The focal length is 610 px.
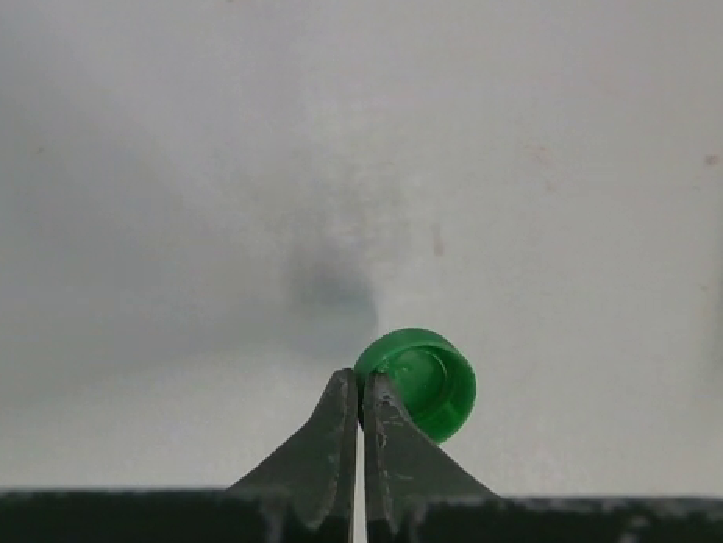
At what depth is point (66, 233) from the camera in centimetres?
13.7

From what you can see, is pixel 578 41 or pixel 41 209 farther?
pixel 578 41

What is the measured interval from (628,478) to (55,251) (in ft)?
0.729

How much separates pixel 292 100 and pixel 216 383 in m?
0.074

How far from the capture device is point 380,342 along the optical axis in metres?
0.143

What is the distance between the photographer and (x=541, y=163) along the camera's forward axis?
17.9cm

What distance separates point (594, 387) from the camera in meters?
0.216

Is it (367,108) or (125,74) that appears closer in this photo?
(125,74)

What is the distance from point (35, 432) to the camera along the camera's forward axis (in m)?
0.146

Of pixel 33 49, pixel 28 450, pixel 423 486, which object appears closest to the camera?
pixel 423 486

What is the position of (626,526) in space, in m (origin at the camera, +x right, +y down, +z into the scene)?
(0.015, 0.014, 0.032)

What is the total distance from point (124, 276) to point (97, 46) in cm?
5.0

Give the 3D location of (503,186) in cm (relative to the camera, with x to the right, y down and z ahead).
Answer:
(4.1, -2.4, 17.7)

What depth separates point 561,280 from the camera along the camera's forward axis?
0.195m

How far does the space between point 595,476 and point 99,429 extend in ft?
0.595

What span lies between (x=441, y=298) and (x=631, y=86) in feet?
0.280

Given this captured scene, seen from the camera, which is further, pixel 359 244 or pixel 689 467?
pixel 689 467

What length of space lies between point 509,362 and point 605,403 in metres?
0.051

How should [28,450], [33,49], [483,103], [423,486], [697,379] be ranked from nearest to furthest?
[423,486] < [33,49] < [28,450] < [483,103] < [697,379]

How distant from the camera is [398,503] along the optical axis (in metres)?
0.072

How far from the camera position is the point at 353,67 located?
151mm

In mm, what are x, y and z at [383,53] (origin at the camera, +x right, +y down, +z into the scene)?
(5, -53, 153)

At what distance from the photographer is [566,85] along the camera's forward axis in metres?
0.175
